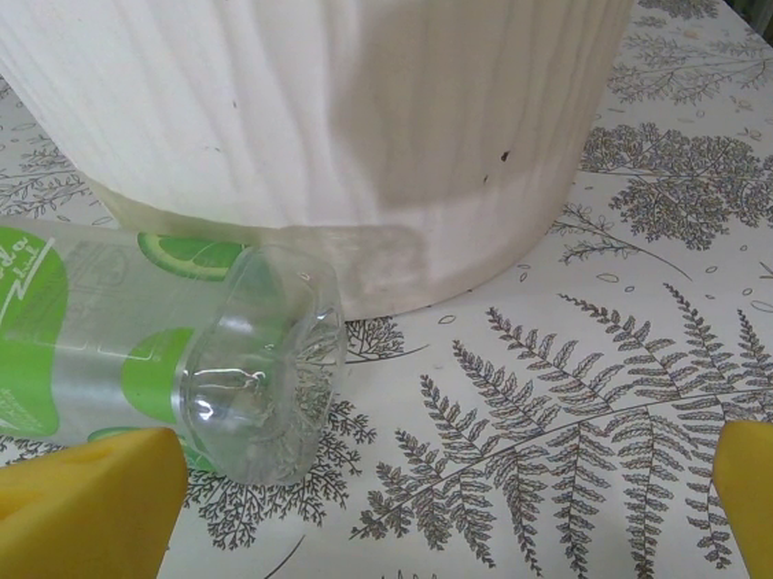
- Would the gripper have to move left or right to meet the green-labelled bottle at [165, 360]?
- left
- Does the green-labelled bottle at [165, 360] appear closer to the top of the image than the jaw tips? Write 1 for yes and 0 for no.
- 1
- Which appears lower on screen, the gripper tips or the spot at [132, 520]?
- the spot at [132, 520]
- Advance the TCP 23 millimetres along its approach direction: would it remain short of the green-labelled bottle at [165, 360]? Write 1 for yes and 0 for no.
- 1
